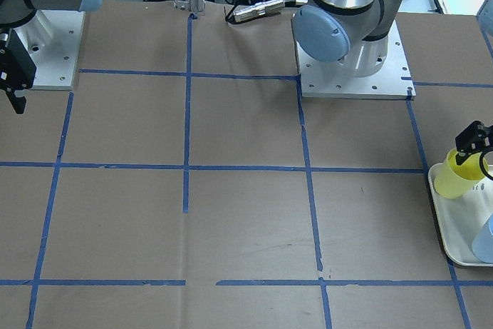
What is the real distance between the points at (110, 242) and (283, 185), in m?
0.342
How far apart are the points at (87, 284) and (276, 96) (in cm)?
55.6
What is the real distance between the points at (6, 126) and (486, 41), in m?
1.107
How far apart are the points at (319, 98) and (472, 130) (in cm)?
34.1
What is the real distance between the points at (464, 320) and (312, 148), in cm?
42.0
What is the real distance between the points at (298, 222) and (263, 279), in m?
0.136
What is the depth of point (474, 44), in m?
1.177
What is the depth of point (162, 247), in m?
0.882
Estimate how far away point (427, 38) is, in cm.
118.6
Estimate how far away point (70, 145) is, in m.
0.987
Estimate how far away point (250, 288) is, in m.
0.853
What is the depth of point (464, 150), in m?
0.873
